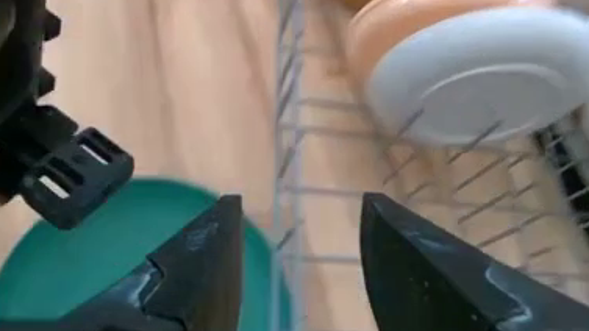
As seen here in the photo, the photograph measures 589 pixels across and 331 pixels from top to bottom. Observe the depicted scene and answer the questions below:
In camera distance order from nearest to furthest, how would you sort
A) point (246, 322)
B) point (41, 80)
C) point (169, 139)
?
1. point (41, 80)
2. point (246, 322)
3. point (169, 139)

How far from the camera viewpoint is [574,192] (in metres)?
0.60

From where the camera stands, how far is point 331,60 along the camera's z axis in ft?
1.99

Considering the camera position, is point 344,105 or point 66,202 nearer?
point 66,202

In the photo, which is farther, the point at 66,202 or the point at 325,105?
the point at 325,105

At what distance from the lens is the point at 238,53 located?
579 millimetres

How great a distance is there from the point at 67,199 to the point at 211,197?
9.28 inches

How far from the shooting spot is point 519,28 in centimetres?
37.3

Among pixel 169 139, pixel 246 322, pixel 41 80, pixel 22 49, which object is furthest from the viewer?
pixel 169 139

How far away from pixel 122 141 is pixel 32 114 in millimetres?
248

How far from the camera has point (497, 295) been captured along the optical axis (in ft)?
0.22

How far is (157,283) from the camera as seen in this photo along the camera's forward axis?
0.07 meters

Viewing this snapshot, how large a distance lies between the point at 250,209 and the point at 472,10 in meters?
0.27

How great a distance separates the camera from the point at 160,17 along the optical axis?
1.889ft

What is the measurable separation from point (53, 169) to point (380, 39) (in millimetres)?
287

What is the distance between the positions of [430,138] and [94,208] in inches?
12.89

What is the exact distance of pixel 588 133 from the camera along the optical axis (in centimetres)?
51.6

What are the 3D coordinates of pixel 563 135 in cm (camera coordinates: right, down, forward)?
(31.5, -3.7, 61.7)

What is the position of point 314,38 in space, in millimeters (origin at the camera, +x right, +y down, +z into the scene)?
(24, -156, 613)

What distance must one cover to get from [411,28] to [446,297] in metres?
0.36

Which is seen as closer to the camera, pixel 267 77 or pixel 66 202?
pixel 66 202

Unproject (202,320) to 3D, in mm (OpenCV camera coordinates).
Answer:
(-12, 20, 65)

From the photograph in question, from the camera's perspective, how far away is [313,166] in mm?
543
